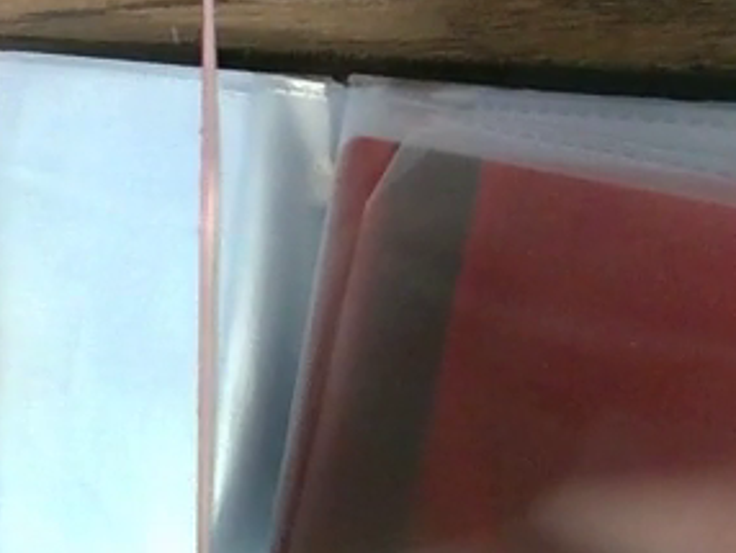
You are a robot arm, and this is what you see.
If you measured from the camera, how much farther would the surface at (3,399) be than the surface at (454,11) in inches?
1.2 inches

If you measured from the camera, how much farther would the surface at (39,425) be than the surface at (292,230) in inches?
1.0 inches

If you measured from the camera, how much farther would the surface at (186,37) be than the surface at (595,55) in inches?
1.2 inches

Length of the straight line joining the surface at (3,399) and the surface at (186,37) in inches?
2.5 inches

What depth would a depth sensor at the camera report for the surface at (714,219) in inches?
3.8 inches

